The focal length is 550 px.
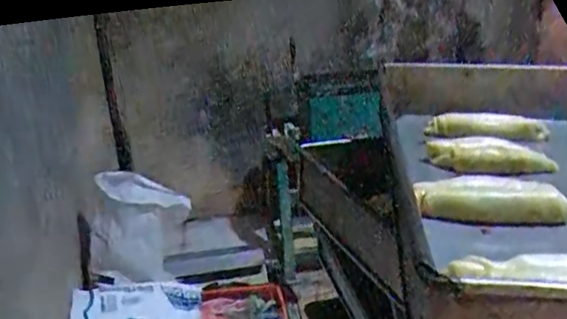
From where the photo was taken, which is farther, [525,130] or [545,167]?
[525,130]

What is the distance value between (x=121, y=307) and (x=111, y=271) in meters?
0.118

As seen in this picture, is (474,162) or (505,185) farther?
(474,162)

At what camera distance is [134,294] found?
5.536ft

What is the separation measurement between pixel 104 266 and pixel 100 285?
8.0 centimetres

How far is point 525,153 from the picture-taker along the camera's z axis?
455 mm

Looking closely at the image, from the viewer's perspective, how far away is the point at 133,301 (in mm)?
1697

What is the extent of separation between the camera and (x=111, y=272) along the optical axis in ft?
5.413

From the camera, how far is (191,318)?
184.5 cm

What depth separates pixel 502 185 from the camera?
37.7cm

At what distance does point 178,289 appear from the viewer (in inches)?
71.54

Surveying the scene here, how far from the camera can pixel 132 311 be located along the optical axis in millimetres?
1702

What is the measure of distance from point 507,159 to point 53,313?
128.2 centimetres

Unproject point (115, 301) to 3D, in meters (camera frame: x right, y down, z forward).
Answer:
(-0.517, 0.437, 1.681)

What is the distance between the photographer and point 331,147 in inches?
20.36

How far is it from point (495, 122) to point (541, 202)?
0.197 meters

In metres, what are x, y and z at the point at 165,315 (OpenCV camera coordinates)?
(-0.416, 0.552, 1.933)

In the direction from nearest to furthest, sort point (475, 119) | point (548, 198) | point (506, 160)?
point (548, 198) → point (506, 160) → point (475, 119)

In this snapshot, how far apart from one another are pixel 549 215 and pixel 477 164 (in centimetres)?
10.4

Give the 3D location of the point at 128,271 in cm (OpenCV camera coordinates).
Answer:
(-47.8, 34.6, 168.2)

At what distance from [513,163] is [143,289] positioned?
1.486 meters

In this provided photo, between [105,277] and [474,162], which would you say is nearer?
[474,162]

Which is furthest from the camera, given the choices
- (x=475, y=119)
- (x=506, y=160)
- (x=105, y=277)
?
(x=105, y=277)
